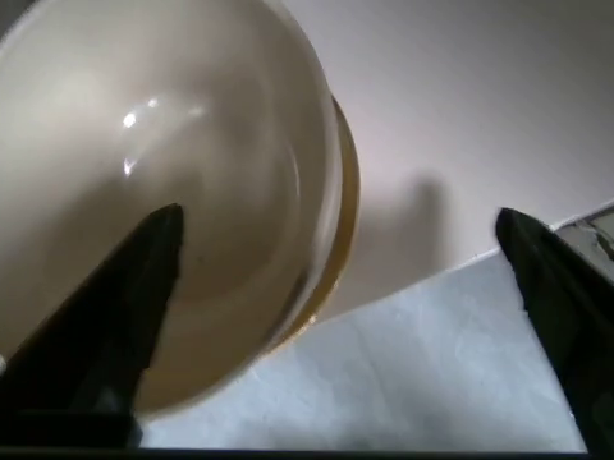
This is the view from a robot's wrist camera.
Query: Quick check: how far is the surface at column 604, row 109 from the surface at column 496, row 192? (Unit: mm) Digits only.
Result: 46
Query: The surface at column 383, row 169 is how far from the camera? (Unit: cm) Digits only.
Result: 16.6
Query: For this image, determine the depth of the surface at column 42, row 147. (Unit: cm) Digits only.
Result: 15.7
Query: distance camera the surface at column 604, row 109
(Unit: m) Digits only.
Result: 0.143
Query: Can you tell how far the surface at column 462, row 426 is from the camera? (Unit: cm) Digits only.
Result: 52.4
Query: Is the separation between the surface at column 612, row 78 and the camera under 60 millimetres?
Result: no
